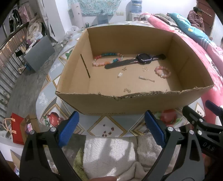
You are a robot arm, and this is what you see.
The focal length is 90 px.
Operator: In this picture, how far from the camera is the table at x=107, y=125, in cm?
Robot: 18 centimeters
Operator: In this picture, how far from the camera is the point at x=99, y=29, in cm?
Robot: 21 centimeters
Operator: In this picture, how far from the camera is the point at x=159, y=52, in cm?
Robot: 27 centimeters
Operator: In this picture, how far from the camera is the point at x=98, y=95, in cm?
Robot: 9 centimeters
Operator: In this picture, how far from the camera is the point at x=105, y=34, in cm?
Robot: 23 centimeters
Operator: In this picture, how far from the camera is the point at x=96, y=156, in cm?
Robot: 17 centimeters
